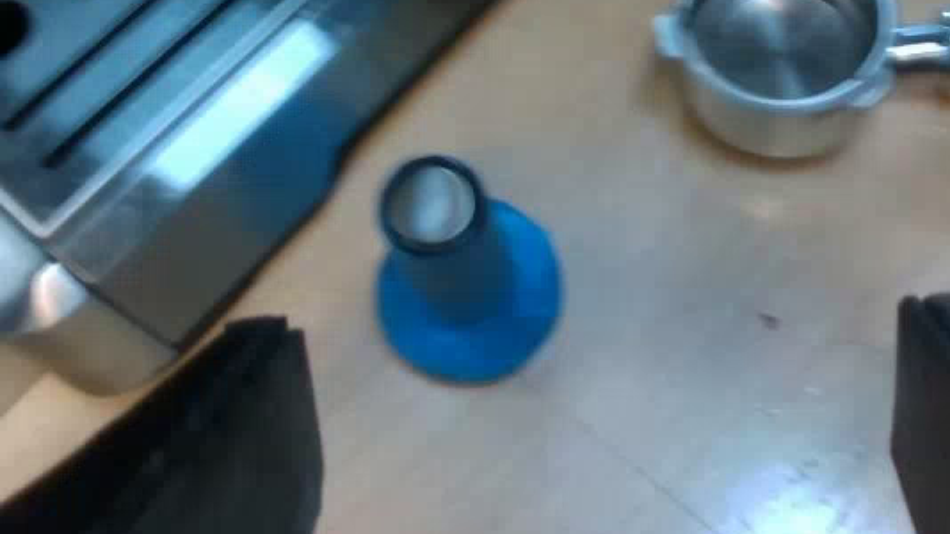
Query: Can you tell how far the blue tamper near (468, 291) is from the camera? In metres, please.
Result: ~0.256 metres
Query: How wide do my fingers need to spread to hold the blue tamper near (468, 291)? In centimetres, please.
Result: ~4.7 centimetres
